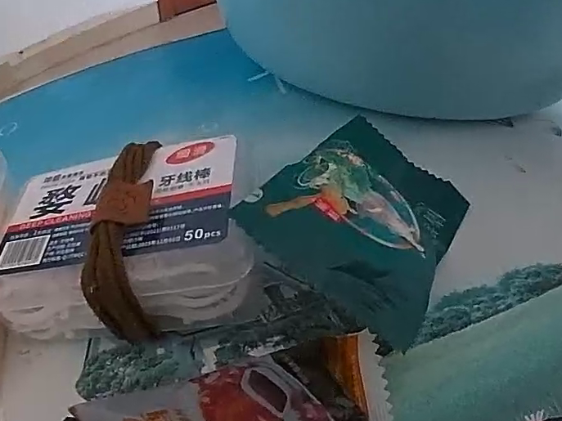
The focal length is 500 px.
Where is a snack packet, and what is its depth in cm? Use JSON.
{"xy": [361, 224], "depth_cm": 12.4}
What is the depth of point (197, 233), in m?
0.114
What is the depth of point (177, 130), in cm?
19.7
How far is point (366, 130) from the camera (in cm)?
17.2
